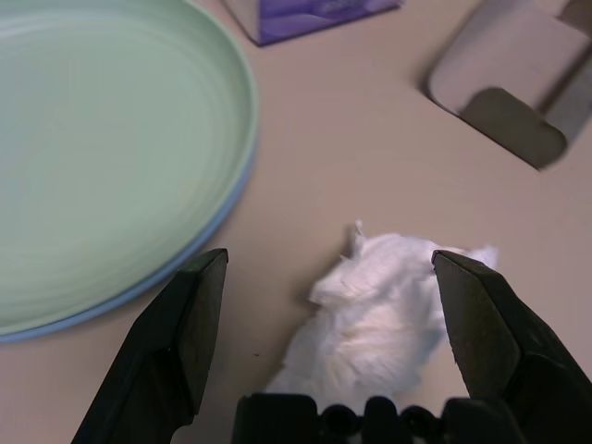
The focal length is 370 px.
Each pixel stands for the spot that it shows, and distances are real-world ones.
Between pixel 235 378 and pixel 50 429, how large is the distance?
2.52 inches

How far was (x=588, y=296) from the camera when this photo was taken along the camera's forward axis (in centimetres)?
16.5

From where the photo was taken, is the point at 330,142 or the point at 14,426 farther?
the point at 330,142

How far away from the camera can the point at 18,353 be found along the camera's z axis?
0.438 feet

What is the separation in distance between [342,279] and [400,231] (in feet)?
0.136

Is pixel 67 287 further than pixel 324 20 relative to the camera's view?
No

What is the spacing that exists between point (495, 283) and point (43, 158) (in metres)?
0.190

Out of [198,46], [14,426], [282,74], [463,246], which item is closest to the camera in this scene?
[14,426]

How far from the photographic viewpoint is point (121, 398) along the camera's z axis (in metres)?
0.065

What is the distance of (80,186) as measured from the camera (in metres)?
0.162

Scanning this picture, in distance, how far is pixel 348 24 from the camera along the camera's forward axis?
0.246 m

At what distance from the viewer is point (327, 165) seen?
188 millimetres

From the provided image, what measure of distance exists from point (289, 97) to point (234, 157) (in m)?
0.064

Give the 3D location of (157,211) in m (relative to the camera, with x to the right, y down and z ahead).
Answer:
(-0.061, -0.005, 0.159)

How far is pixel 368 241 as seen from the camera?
0.163 m

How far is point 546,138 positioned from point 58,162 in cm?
24.3

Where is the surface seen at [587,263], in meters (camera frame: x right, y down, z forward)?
(0.139, 0.019, 0.173)

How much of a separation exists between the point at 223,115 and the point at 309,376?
0.418ft

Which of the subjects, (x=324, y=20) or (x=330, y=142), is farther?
(x=324, y=20)

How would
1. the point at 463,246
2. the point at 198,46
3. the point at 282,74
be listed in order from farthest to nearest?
1. the point at 282,74
2. the point at 198,46
3. the point at 463,246

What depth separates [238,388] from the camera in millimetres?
135

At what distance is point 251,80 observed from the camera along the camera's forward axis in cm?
17.5

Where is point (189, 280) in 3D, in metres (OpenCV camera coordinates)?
(-0.028, 0.015, 0.095)
